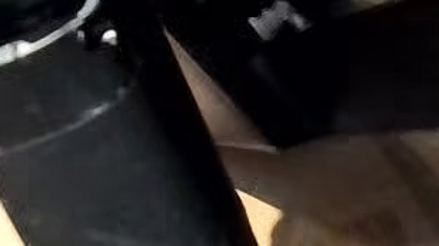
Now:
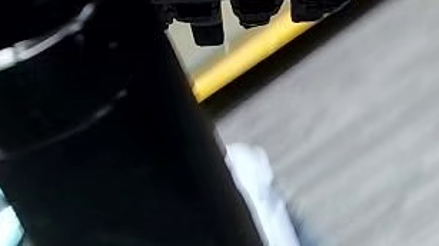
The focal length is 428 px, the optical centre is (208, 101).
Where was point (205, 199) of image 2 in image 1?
on the gripper
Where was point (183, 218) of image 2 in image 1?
on the gripper
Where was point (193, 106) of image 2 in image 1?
on the gripper
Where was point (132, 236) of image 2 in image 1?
on the gripper
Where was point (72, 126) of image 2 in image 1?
on the gripper
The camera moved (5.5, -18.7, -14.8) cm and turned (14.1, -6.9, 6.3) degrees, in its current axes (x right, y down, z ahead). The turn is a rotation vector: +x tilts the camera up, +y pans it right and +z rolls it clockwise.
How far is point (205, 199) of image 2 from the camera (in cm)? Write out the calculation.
In image 1: it moves with the camera, so can't triangulate
Depth ≈ 6.5 cm
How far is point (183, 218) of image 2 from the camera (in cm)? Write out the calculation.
In image 1: it moves with the camera, so can't triangulate
Depth ≈ 6.4 cm
